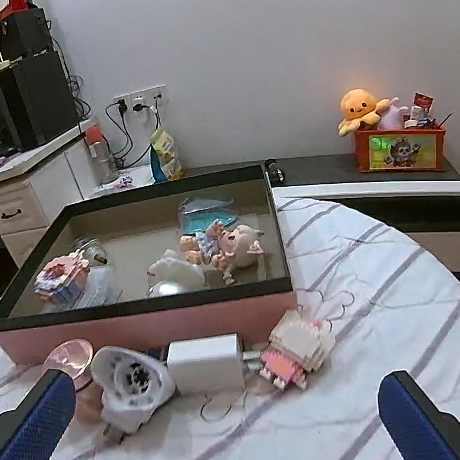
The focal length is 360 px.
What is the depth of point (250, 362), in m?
0.262
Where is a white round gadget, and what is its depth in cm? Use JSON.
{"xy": [132, 386], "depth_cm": 24.4}
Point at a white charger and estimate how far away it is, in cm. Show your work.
Pixel: (205, 363)
Edges: (169, 370), (243, 360)
Apparent size = √((243 − 169)² + (370 − 360)²) = 75 px
Physical size ≈ 5.2 cm
Depth = focal length × physical size ÷ apparent size = 360 × 5.2 ÷ 75 = 25.0 cm
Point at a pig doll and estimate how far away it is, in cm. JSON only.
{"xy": [232, 245], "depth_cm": 34.4}
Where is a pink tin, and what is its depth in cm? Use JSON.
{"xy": [70, 357], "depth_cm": 24.6}
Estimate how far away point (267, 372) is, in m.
0.246
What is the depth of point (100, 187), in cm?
149.4
